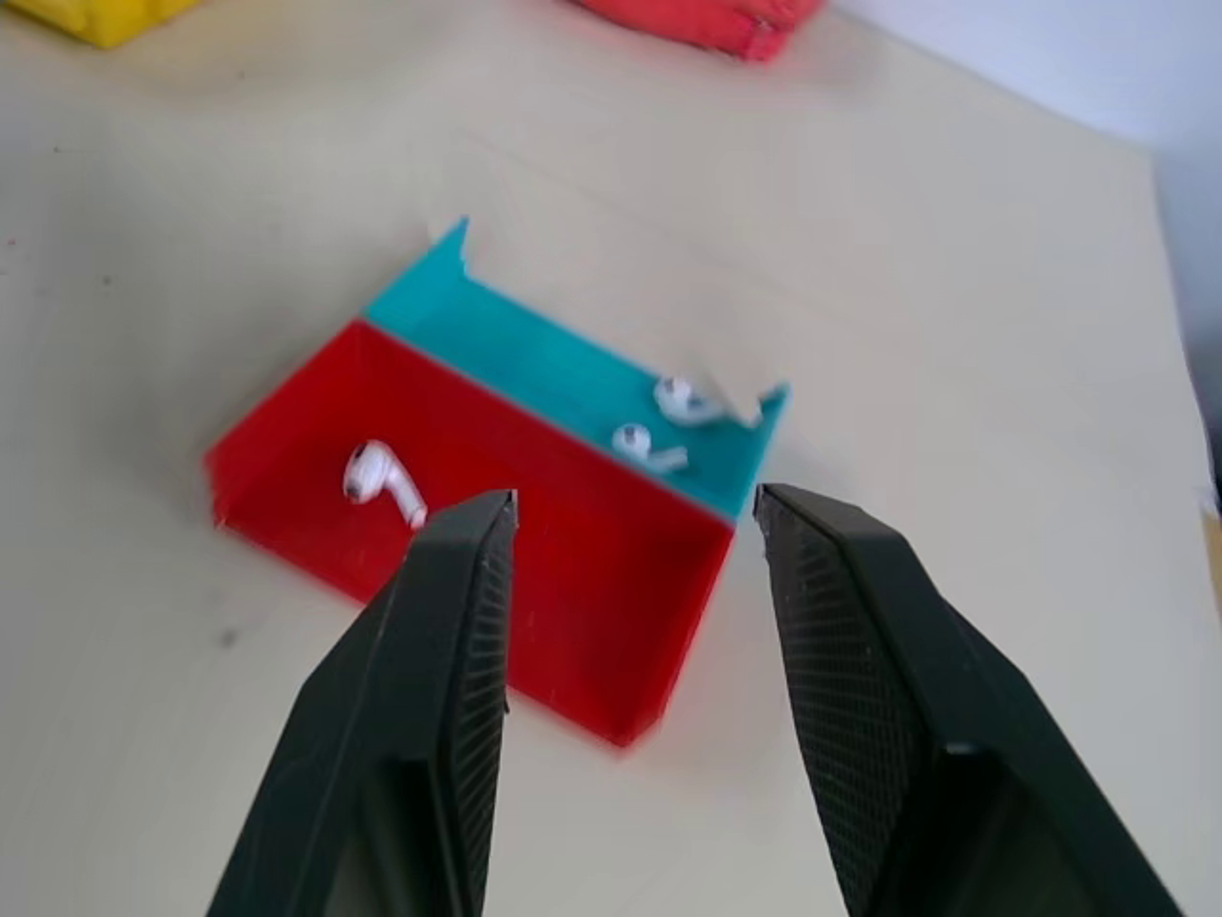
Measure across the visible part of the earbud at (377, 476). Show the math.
Actual size ≈ 2.6 cm
Opposite edges: (348, 463), (421, 496)
Size in pixels = sqrt((421 - 348)^2 + (496 - 463)^2) = 80 px
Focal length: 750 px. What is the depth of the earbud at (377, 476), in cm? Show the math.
Depth = focal length * actual size / size in pixels = 750 * 2.6 / 80 = 24.4 cm
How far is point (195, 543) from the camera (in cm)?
23.1
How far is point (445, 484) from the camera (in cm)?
26.1
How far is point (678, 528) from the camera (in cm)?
25.4
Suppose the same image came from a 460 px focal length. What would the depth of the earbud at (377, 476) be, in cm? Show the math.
Depth = focal length * actual size / size in pixels = 460 * 2.6 / 80 = 14.9 cm
